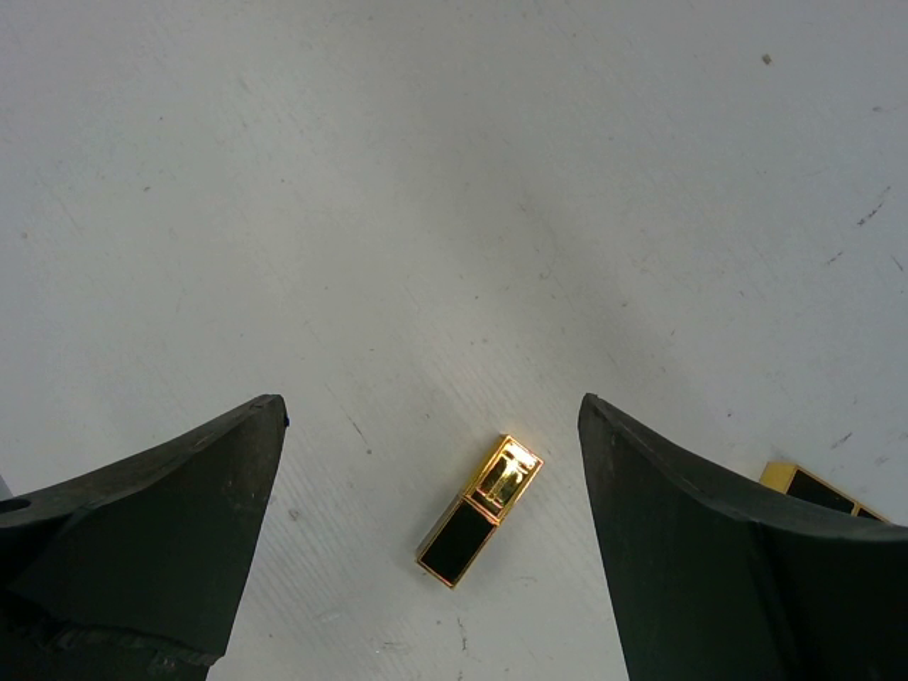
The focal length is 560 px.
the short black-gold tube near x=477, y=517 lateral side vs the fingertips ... right
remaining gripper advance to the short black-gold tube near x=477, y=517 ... 2 cm
